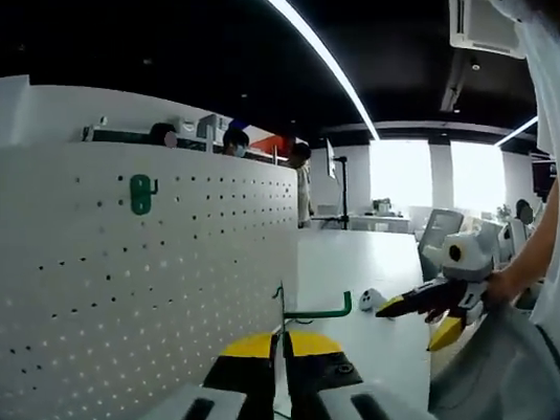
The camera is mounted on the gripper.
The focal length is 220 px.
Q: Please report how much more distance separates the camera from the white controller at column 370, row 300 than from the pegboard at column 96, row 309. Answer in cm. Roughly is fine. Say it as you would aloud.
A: Thirty-seven centimetres.
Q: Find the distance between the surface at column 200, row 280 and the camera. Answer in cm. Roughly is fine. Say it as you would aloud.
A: Twenty-nine centimetres.
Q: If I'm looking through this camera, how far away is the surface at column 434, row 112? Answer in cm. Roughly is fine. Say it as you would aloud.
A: Three hundred sixty-one centimetres.
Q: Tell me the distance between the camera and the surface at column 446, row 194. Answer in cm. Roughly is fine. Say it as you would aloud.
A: Four hundred thirty-four centimetres.
